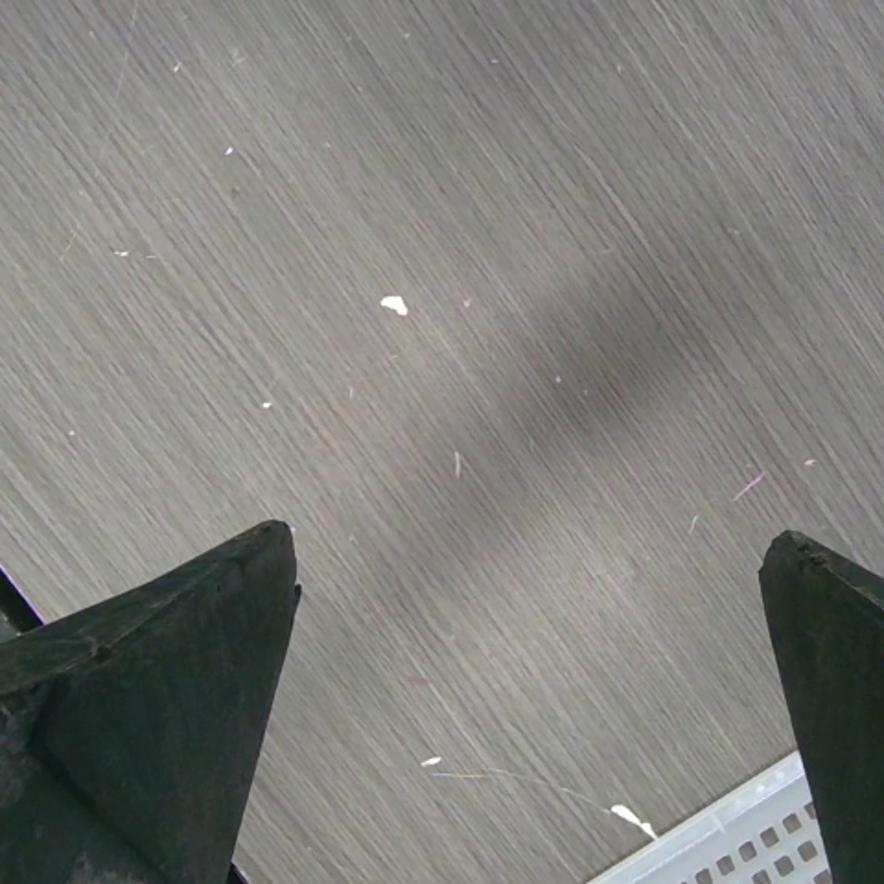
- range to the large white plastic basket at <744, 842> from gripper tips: 9 in
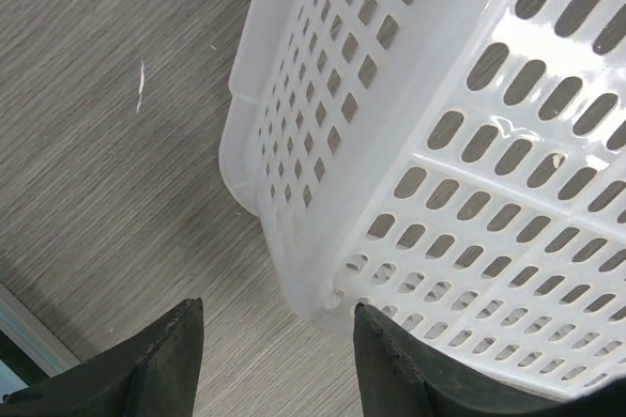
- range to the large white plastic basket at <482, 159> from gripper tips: 3 in
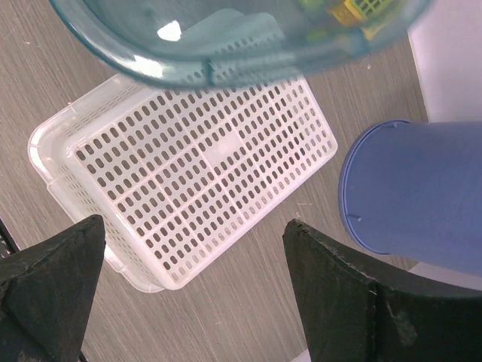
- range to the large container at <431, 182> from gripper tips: 16 in
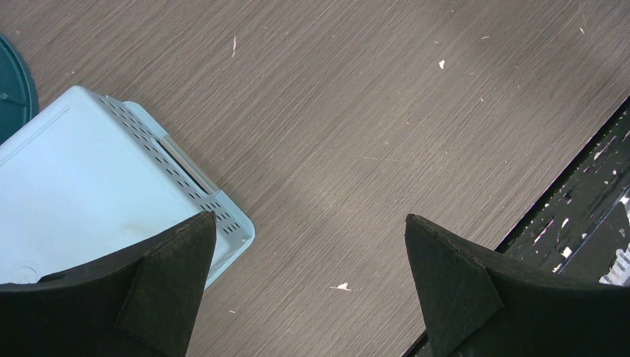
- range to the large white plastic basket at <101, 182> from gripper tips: 8 in
